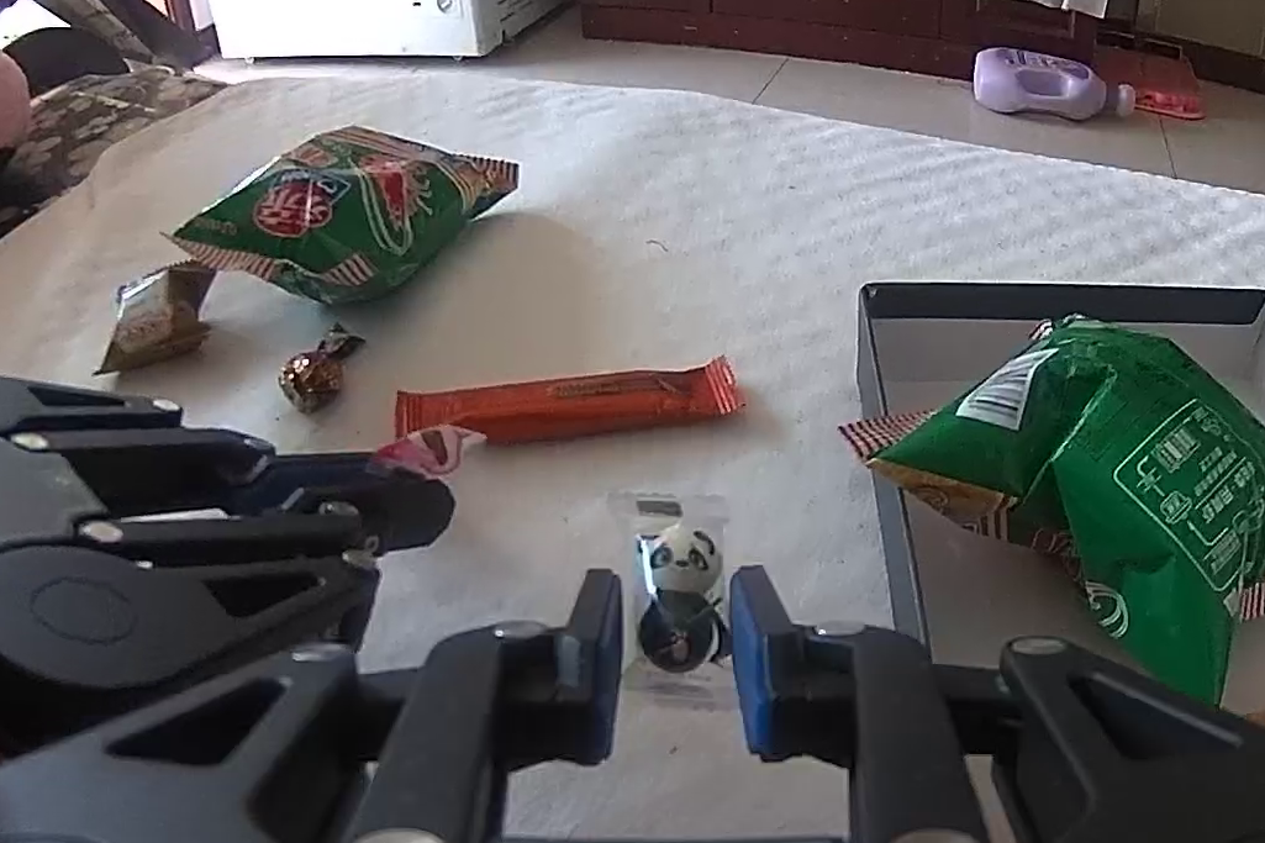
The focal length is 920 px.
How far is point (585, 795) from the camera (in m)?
0.21
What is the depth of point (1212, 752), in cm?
6.6
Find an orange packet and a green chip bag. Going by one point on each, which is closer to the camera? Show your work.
Orange packet: pixel (623, 401), depth: about 32.0 cm
Green chip bag: pixel (342, 217), depth: about 36.3 cm
Comparison: 32.0 < 36.3
Answer: orange packet
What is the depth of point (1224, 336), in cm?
31.0
